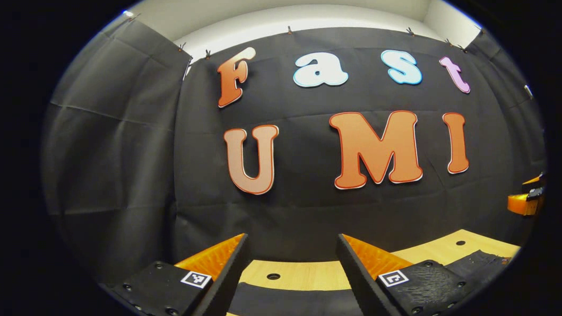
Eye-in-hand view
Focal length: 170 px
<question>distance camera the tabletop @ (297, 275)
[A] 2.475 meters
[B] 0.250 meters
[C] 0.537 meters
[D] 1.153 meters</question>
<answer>C</answer>
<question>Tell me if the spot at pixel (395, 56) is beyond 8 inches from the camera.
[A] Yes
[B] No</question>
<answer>A</answer>
